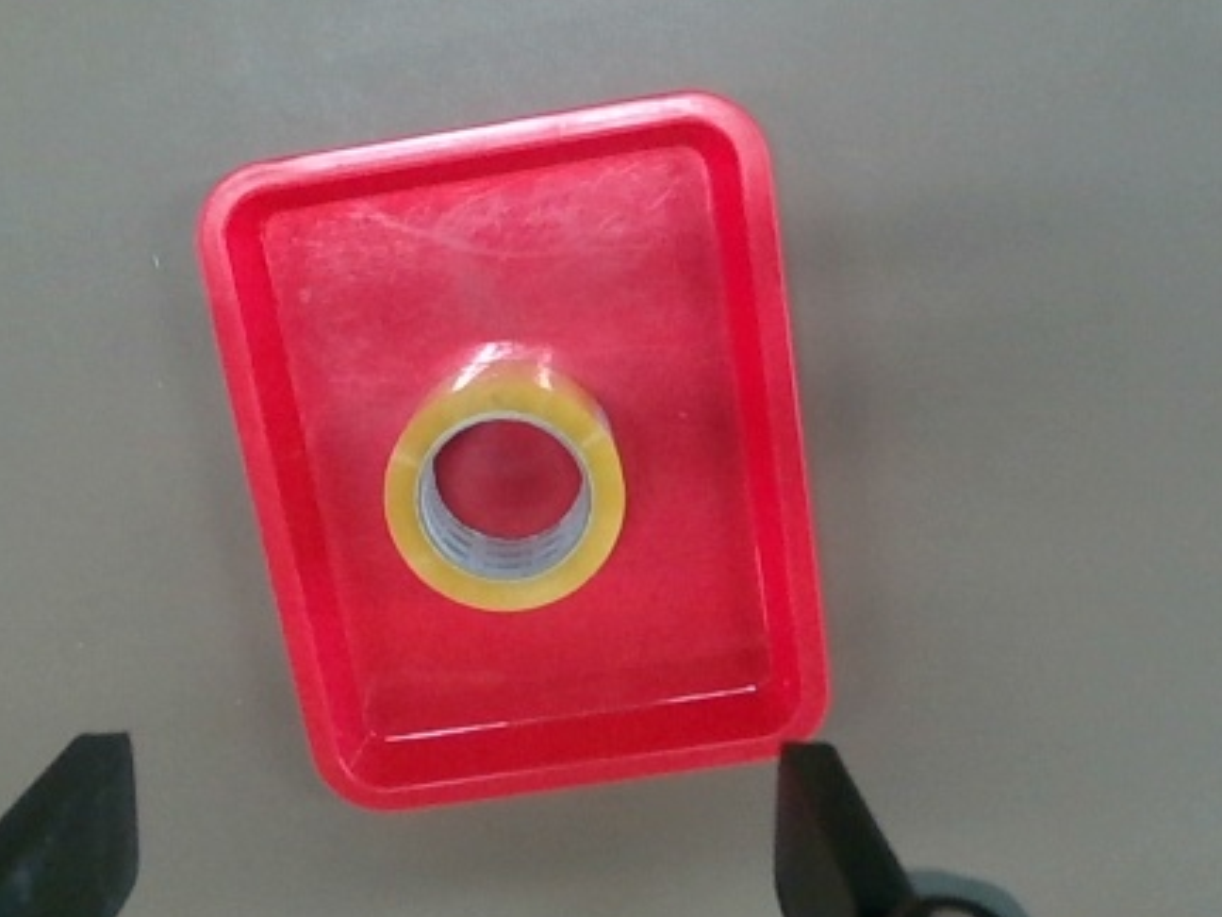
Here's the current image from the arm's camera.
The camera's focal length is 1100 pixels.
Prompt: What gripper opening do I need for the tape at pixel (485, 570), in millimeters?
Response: 116

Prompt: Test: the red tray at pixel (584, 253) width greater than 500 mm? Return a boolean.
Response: false

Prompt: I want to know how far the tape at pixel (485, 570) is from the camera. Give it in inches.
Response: 20.6

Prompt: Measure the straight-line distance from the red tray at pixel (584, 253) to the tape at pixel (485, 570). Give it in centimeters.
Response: 15.9

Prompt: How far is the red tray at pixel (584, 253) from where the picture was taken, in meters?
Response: 0.531

